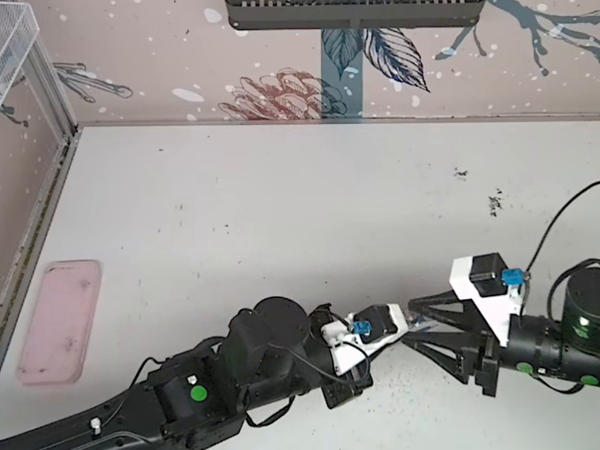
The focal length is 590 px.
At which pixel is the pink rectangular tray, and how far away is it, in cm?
(54, 348), 90.3 cm
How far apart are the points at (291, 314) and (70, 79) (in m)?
0.89
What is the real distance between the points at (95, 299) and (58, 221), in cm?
21.0
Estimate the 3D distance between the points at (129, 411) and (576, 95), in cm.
109.1
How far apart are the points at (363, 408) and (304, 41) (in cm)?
67.7
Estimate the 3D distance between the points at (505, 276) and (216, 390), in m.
0.29
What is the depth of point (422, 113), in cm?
127.9
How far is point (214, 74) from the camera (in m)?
1.22
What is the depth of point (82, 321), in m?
0.94
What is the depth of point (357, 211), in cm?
110.7
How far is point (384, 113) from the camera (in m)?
1.28
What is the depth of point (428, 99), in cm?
126.2
